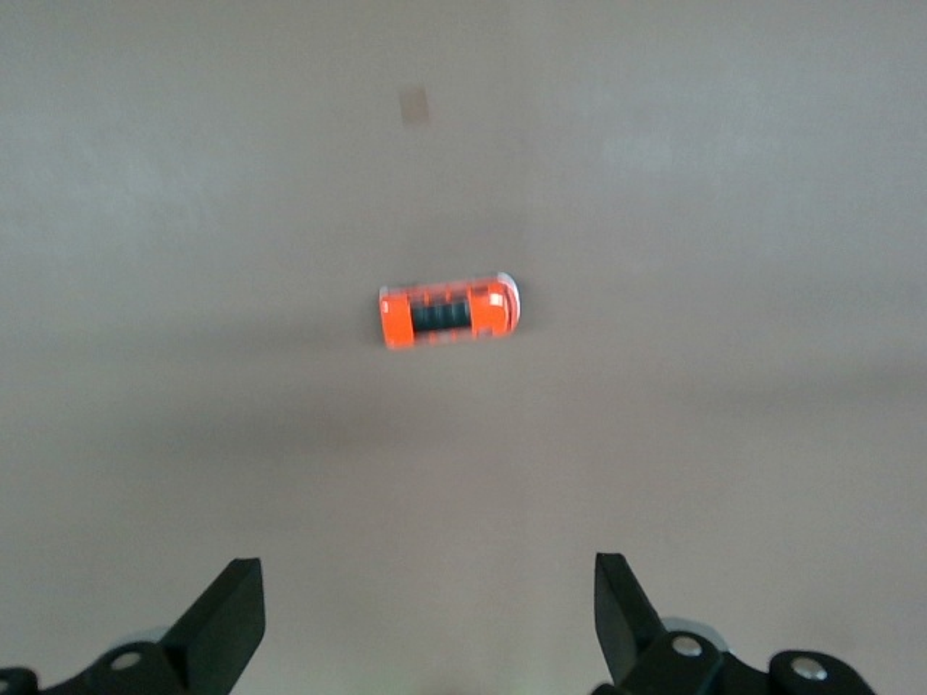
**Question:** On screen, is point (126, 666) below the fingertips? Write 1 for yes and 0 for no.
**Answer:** 1

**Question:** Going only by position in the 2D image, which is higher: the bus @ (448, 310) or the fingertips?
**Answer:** the bus @ (448, 310)

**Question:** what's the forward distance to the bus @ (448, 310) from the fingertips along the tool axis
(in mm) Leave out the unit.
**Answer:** 325

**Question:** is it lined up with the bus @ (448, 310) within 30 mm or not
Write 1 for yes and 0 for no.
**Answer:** 0

